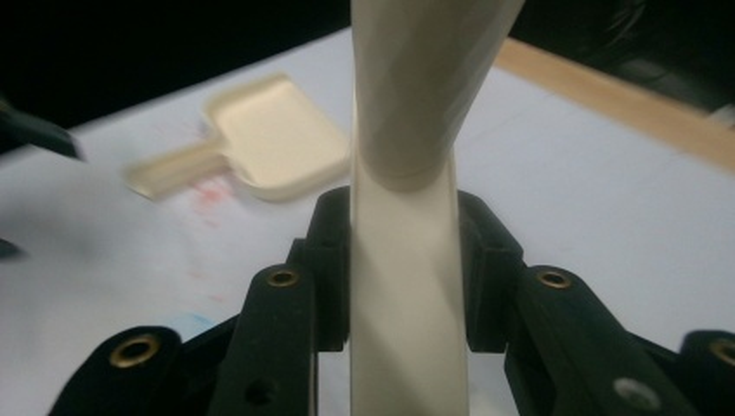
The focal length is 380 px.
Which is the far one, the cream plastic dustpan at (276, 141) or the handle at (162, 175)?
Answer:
cream plastic dustpan
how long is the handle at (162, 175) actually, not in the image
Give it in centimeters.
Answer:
8.3
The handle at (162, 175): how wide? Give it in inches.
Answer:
1.2
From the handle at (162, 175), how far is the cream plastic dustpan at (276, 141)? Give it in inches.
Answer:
4.0
